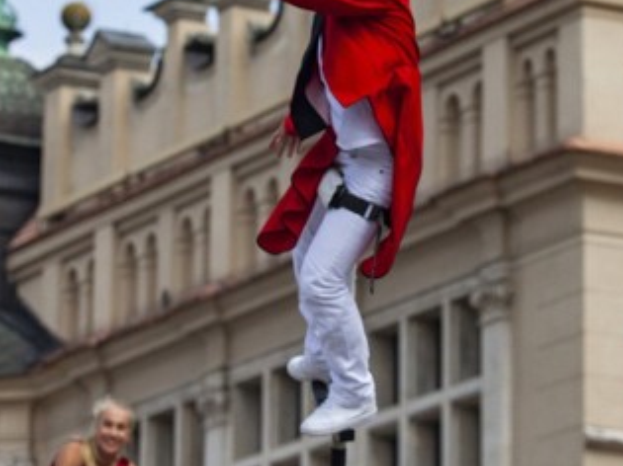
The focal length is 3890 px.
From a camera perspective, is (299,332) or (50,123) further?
(50,123)

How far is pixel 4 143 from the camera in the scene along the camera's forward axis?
40.6 m

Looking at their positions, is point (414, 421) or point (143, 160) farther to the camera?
point (143, 160)

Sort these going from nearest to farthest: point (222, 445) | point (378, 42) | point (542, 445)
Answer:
1. point (378, 42)
2. point (542, 445)
3. point (222, 445)

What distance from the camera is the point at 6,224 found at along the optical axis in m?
40.5

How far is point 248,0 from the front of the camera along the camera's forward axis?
3584 centimetres

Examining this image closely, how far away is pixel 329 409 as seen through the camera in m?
10.2

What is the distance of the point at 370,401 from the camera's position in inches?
409

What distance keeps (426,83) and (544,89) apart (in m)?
1.90

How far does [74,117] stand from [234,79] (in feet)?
12.7

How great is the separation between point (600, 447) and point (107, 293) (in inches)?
377

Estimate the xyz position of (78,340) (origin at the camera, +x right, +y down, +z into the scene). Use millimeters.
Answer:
(-2267, 1046, 37939)

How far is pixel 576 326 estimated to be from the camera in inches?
1152

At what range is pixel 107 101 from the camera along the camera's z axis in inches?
1504

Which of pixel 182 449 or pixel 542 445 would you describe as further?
pixel 182 449

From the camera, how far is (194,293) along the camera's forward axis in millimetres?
35588

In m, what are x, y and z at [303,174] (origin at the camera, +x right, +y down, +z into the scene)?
(-0.02, -0.16, 10.52)

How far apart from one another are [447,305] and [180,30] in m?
6.96

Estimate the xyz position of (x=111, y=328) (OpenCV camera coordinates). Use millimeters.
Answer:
(-1903, 913, 37209)

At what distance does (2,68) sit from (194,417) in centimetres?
725

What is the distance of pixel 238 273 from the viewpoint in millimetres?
34950

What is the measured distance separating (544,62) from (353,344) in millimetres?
20213

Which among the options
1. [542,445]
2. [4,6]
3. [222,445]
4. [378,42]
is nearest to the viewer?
[378,42]
